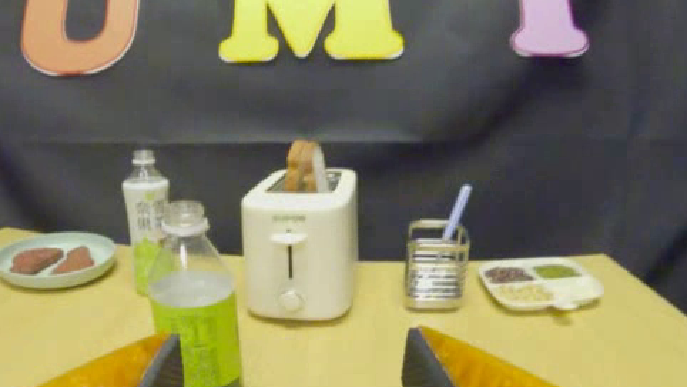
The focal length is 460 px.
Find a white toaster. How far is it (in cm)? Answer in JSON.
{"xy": [301, 229], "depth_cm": 48.9}
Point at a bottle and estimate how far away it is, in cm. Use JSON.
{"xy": [193, 283], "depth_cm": 27.8}
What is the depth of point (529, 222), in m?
0.731
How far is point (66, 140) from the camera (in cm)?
81.9
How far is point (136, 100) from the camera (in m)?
0.800
